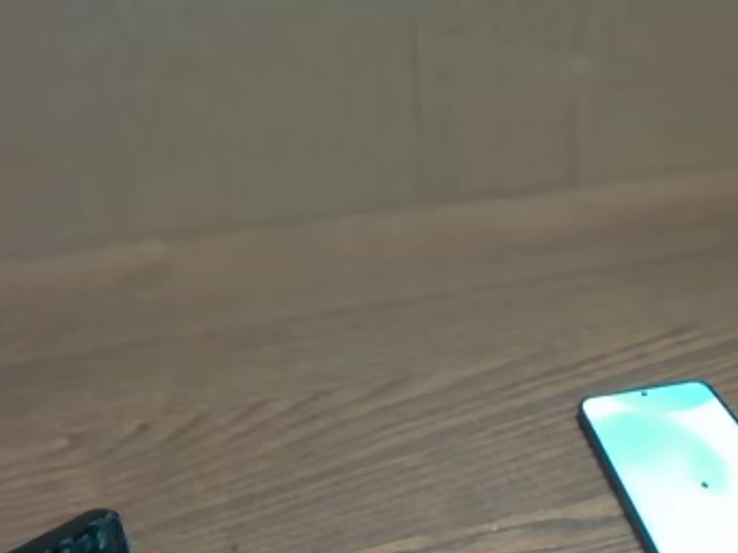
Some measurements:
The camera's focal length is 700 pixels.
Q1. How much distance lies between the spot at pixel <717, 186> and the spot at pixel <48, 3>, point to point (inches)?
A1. approximately 22.3 in

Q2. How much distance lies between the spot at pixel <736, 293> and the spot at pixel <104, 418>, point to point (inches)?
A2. approximately 15.9 in

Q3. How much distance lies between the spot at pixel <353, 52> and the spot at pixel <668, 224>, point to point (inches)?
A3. approximately 11.5 in

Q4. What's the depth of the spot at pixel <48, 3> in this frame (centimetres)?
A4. approximately 53.7 cm

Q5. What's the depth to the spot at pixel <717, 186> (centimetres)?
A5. approximately 62.0 cm

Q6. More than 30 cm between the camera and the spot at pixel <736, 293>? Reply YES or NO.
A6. YES

